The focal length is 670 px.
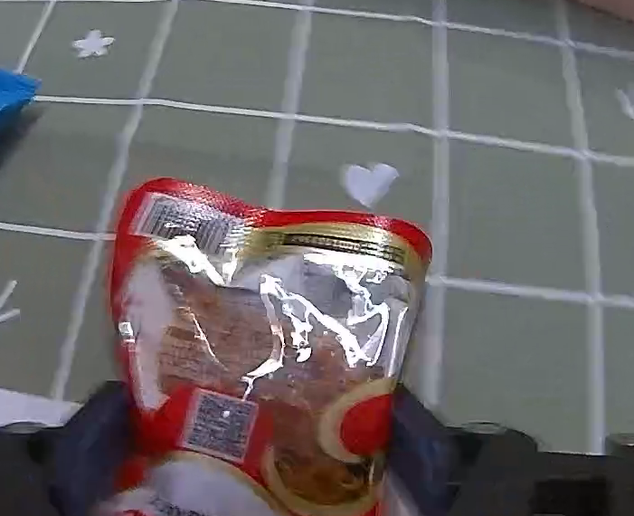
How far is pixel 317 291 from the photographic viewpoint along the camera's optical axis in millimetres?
122

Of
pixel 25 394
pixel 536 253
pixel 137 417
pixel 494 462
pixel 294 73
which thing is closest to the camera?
pixel 494 462

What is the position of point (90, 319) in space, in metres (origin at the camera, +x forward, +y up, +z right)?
(0.179, -0.017, -0.062)

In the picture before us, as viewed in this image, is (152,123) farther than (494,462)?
Yes

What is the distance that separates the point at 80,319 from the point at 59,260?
0.020 m

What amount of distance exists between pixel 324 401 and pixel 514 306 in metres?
0.090

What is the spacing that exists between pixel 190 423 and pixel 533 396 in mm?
101

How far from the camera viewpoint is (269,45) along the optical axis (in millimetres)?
224

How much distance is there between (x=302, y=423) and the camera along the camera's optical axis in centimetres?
11.6

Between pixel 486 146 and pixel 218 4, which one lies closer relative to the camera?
pixel 486 146

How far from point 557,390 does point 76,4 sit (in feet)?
0.700

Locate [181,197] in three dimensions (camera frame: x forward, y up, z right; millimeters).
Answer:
(126, 11, -26)

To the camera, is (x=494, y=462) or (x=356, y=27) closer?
(x=494, y=462)

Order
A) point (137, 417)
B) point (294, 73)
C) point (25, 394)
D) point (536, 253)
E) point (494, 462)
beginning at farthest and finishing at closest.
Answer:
point (294, 73) → point (536, 253) → point (25, 394) → point (137, 417) → point (494, 462)

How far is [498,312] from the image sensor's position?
0.612ft

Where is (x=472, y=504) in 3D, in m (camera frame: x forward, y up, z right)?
(0.075, -0.029, 0.019)

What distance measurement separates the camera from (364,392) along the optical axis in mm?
118

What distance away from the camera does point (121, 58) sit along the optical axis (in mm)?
220

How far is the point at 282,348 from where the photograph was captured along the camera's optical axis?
4.67 inches

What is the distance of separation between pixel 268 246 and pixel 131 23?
145mm

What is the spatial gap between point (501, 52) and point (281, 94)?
0.081 m

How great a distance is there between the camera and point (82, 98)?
212 mm

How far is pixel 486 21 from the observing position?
234 mm
